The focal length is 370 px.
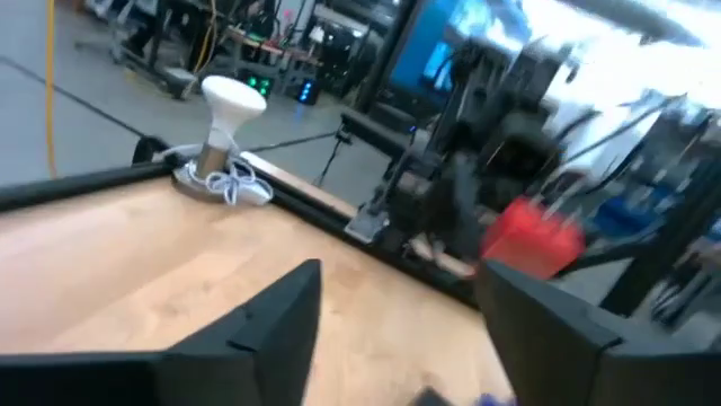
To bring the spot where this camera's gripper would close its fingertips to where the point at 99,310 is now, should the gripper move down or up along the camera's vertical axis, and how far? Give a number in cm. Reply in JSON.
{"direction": "down", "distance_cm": 7.1}

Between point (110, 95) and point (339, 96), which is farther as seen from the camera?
point (339, 96)

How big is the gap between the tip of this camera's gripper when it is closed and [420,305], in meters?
0.472

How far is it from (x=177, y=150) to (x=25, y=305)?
1.122 ft

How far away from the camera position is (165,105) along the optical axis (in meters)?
3.472

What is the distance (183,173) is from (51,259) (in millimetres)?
241

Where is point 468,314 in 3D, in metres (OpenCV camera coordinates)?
(0.172, 0.176, 0.598)

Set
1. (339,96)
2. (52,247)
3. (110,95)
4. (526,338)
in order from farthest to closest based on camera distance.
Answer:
(339,96)
(110,95)
(52,247)
(526,338)

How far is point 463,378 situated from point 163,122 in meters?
3.335

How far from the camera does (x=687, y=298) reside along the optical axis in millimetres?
3691

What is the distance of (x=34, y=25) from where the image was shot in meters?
3.881

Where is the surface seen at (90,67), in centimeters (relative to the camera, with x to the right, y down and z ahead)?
(-266.5, -136.5, 353.0)

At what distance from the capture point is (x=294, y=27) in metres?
5.086

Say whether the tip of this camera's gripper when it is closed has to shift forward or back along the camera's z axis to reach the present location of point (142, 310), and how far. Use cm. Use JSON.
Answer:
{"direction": "forward", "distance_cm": 22.2}

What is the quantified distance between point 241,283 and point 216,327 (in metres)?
0.382

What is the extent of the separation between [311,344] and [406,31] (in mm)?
997

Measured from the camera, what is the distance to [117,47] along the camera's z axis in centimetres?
400.8

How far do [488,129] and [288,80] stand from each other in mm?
5500

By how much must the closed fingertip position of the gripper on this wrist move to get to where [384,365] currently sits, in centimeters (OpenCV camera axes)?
(1.4, 15.8, 29.5)

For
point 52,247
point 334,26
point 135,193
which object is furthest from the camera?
point 334,26

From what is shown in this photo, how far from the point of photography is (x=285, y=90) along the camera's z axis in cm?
546.8

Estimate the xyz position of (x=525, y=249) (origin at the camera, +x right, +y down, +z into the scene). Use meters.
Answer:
(0.104, 0.027, 0.233)

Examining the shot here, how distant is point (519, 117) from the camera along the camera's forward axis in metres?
0.337

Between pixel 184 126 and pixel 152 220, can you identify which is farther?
pixel 184 126

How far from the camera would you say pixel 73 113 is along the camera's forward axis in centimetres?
253.4

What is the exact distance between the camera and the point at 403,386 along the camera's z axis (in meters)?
0.388
